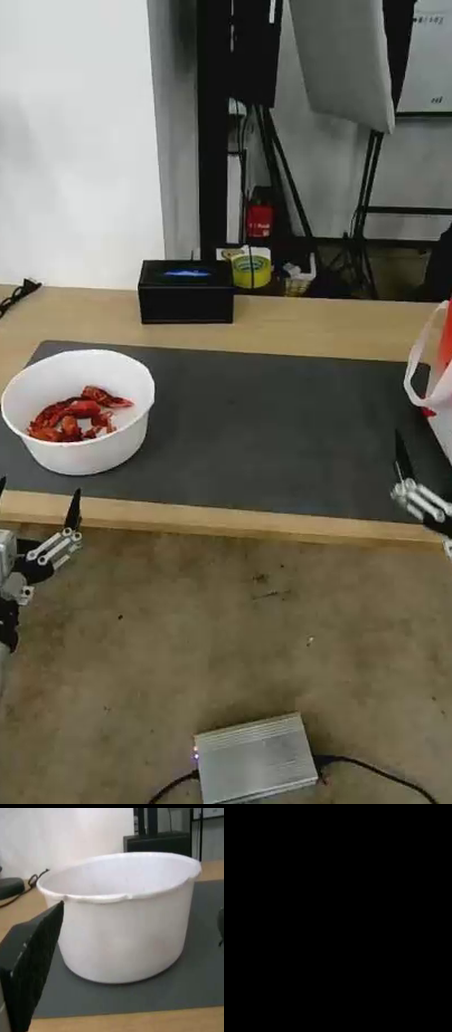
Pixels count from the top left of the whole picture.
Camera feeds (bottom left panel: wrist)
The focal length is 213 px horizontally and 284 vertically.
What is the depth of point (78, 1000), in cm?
25.5
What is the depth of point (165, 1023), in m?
0.217
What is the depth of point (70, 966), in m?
0.287
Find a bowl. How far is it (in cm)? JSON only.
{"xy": [123, 911], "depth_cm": 21.8}
